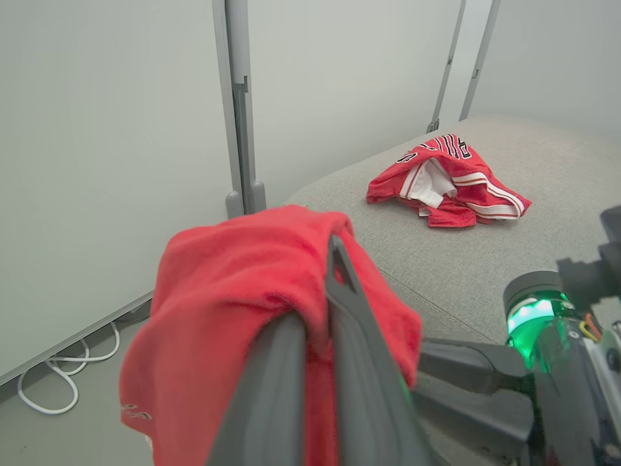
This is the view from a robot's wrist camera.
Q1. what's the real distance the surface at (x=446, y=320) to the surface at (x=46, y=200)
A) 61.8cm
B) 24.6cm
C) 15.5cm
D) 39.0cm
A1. A

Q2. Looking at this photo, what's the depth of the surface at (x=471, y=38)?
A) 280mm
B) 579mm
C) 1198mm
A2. C

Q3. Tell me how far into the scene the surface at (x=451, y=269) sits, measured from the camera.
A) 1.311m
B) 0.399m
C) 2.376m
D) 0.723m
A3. B

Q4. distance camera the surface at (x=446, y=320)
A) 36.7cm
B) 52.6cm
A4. A

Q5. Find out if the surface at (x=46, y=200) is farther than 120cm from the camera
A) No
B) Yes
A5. A

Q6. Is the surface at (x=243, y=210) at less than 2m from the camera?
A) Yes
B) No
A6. A

